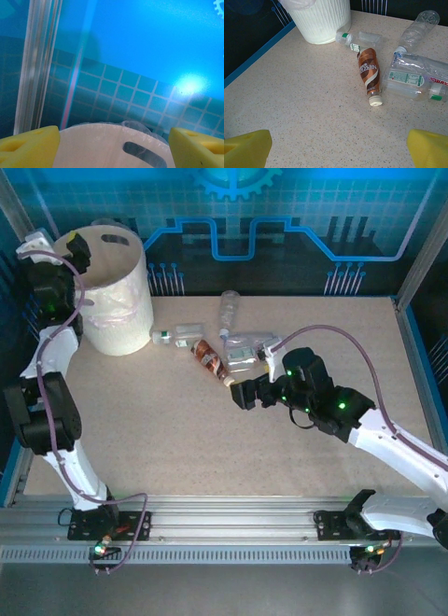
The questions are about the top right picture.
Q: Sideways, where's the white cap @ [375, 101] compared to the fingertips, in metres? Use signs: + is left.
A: -0.094
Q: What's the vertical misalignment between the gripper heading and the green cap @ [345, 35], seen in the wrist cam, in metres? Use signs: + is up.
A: +0.018
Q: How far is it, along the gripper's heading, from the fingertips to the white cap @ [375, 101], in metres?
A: 0.218
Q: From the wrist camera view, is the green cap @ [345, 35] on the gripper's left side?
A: No
